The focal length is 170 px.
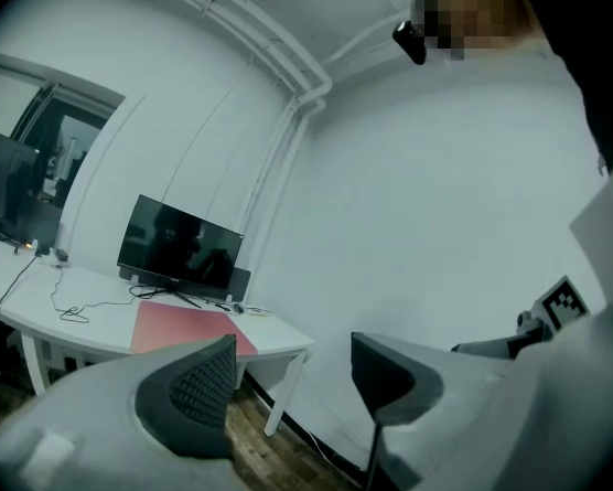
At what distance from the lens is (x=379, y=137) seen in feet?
3.95

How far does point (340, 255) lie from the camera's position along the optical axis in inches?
43.59

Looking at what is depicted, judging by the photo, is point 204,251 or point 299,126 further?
point 299,126

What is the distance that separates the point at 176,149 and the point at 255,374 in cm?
183.1

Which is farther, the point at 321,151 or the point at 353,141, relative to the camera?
the point at 321,151

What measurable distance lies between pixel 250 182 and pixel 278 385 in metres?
1.58

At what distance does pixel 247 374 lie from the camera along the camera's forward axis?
1.21 metres

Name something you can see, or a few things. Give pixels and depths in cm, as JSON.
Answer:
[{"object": "pink mat", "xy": [181, 327], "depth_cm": 51.7}]

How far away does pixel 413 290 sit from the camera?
76.6 cm

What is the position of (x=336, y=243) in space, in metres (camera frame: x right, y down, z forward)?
(0.212, -0.016, 1.156)

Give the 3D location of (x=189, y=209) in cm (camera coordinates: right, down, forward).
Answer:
(-77.4, -24.9, 95.5)

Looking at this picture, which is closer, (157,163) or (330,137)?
(157,163)

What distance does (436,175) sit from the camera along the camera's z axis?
852 mm

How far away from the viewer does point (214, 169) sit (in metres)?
1.05

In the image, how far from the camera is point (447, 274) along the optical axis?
2.258ft

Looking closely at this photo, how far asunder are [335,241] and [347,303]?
0.44 m

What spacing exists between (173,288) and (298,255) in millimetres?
909

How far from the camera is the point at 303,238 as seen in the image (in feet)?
4.46
